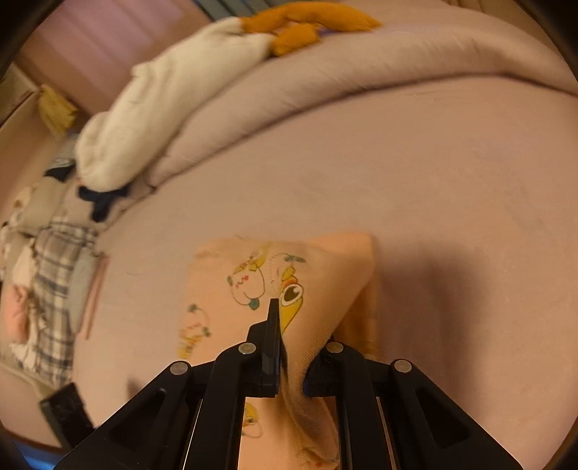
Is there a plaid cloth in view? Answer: Yes, there is a plaid cloth on the left side.
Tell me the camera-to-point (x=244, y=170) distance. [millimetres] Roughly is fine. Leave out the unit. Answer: 295
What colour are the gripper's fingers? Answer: Black.
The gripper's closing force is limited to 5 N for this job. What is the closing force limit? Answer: 5 N.
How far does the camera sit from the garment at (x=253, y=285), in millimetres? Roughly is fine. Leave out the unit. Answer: 137
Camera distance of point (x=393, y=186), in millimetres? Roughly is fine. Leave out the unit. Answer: 173
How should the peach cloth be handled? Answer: Grip it gently and lift it slowly so the fabric doesn't stretch or snag.
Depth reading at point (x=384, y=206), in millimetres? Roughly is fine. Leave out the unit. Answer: 170
